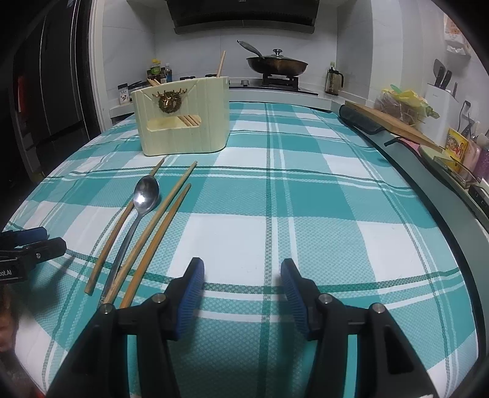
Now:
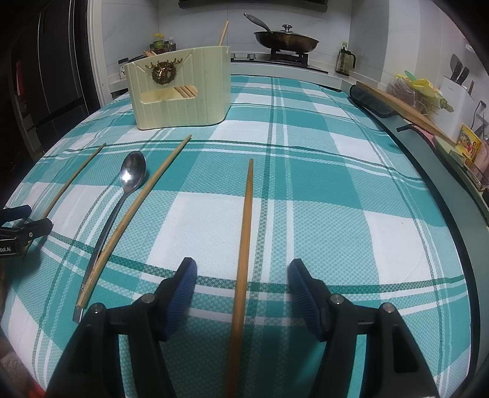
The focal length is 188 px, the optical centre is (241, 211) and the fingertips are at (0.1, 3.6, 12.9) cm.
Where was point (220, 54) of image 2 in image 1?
[221, 85]
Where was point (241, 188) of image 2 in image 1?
[248, 208]
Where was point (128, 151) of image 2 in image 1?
[138, 176]
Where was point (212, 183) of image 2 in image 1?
[221, 204]
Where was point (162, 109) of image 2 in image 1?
[168, 136]
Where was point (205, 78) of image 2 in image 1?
[208, 108]
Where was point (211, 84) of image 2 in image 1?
[214, 113]
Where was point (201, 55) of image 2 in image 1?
[204, 85]
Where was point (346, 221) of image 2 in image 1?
[341, 231]
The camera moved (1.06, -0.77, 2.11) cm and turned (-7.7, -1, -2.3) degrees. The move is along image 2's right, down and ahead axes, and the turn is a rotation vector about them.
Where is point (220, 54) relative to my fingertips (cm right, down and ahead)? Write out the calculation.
Same point in image 1: (221, 85)
Lens distortion: too large to triangulate
Estimated depth ≈ 18.8 cm
Right of the camera ≈ -2.9 cm
Down from the camera ≈ -21.4 cm
From the fingertips = (right, down, depth) − fingertips = (-2.9, -21.4, 18.8) − (0.1, 3.6, 12.9) = (-3.0, -25.0, 5.9) cm
Between the fingers? no
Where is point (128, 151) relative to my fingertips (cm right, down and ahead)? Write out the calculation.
Same point in image 1: (138, 176)
Lens distortion: too large to triangulate
Estimated depth ≈ 22.2 cm
Right of the camera ≈ -16.0 cm
Down from the camera ≈ -8.5 cm
From the fingertips = (right, down, depth) − fingertips = (-16.0, -8.5, 22.2) − (0.1, 3.6, 12.9) = (-16.1, -12.1, 9.3) cm
Between the fingers? no
